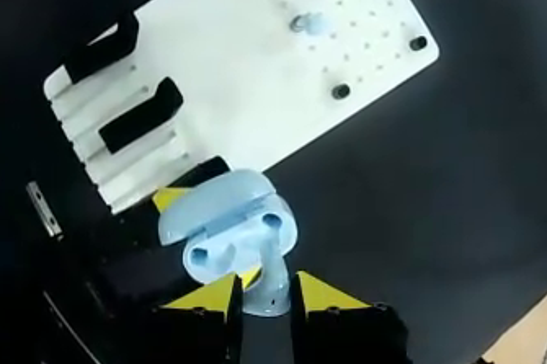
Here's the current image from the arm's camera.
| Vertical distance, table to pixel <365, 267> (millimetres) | 0 |
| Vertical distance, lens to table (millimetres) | 261 |
